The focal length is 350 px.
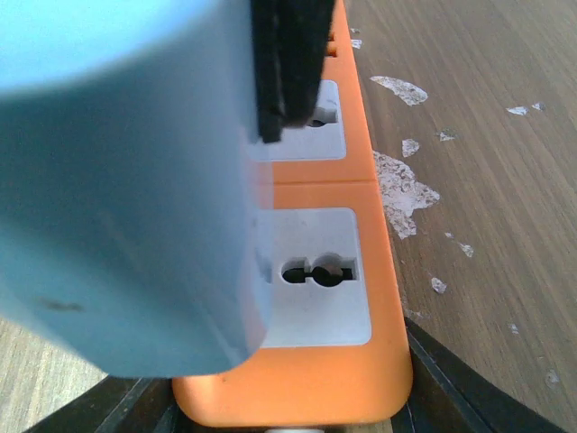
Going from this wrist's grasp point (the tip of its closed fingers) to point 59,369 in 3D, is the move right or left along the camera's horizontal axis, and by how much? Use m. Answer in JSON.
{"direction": "left", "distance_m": 0.066}

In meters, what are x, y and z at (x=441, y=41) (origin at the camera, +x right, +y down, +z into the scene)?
(0.079, -0.093, 0.183)

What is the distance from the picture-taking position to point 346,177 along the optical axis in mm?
97

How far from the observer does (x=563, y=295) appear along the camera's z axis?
0.113 m

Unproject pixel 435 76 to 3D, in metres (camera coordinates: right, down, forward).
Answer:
(0.070, -0.068, 0.168)

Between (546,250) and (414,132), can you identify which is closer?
(546,250)

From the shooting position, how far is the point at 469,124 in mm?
152

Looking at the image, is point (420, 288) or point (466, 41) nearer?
point (420, 288)

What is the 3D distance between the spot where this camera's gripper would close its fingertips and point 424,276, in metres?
0.050

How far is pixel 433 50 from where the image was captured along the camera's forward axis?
0.179 m

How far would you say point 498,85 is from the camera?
0.545 ft

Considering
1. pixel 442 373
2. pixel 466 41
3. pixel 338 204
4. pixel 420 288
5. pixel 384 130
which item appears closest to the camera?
pixel 442 373

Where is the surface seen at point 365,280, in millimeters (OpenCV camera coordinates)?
(17, 14, 82)

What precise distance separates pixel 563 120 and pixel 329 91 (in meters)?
0.116

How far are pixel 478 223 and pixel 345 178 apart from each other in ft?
0.203

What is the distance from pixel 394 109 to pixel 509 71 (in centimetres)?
6.8

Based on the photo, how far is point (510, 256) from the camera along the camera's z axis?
12.0 centimetres

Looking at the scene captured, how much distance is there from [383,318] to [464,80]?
0.141 m

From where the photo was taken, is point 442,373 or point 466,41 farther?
point 466,41

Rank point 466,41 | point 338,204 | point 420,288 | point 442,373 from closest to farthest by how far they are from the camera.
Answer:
1. point 442,373
2. point 338,204
3. point 420,288
4. point 466,41

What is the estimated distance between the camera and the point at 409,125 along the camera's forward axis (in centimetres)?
15.1

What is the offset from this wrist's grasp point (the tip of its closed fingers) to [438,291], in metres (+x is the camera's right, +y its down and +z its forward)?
(0.047, -0.009, 0.017)

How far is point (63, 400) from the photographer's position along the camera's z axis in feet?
0.310

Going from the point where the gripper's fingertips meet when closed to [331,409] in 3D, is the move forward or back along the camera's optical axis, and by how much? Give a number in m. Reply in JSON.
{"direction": "back", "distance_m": 0.028}

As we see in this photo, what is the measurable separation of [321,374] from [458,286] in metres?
0.065

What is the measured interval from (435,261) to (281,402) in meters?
0.074

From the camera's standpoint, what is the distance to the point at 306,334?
0.075 meters
